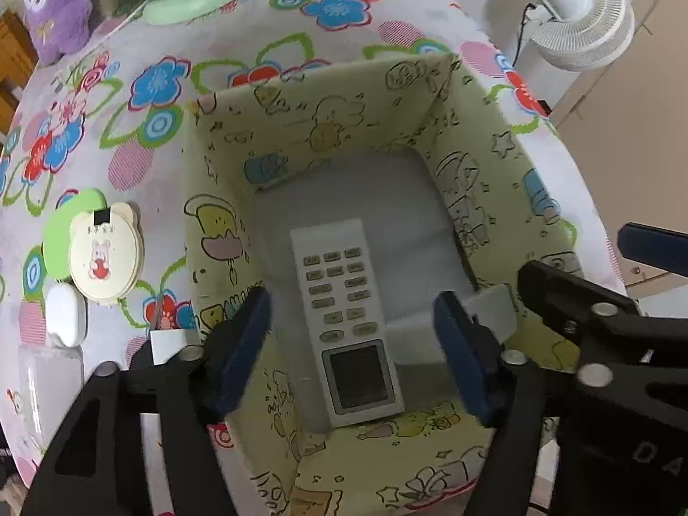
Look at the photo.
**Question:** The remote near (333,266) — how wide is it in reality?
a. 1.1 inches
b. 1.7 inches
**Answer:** b

